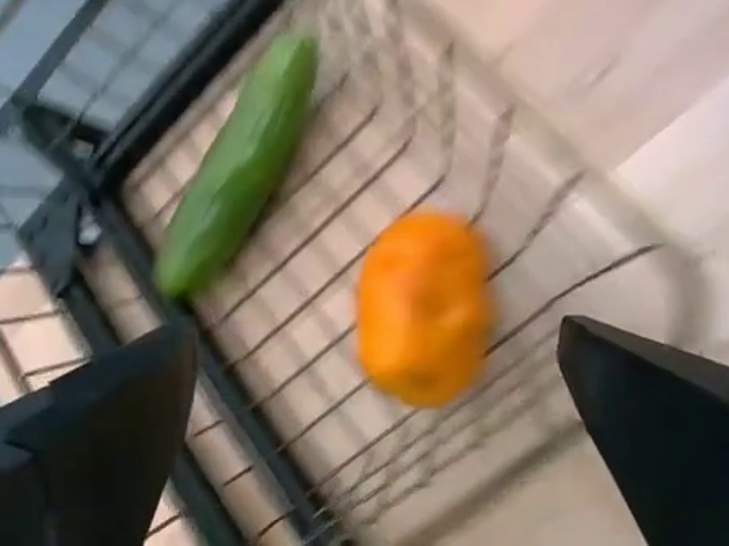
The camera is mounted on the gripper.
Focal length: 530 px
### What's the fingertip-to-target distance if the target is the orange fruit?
12.6 cm

